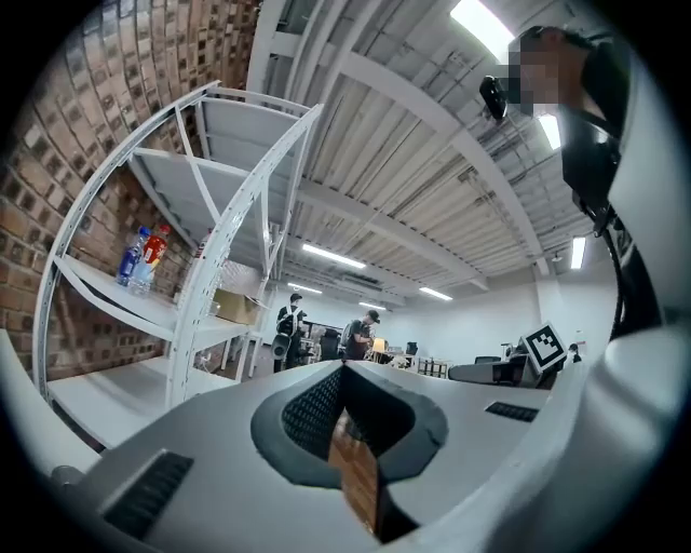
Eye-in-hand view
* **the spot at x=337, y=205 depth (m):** 2.12
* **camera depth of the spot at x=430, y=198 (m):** 1.92
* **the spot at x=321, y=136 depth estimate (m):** 1.47
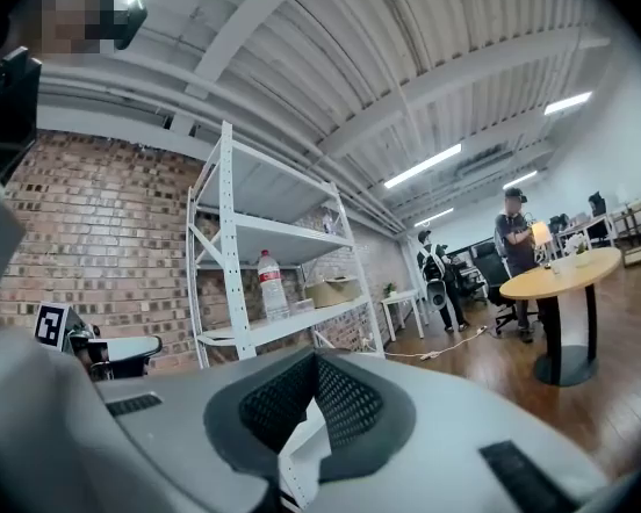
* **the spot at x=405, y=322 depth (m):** 3.55
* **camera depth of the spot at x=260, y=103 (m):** 1.28
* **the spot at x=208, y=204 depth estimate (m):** 1.07
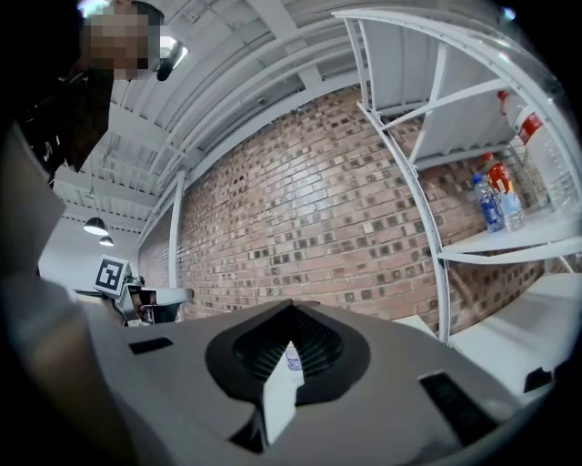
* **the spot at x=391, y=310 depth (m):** 0.48
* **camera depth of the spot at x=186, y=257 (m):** 1.36
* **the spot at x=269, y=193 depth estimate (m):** 0.90
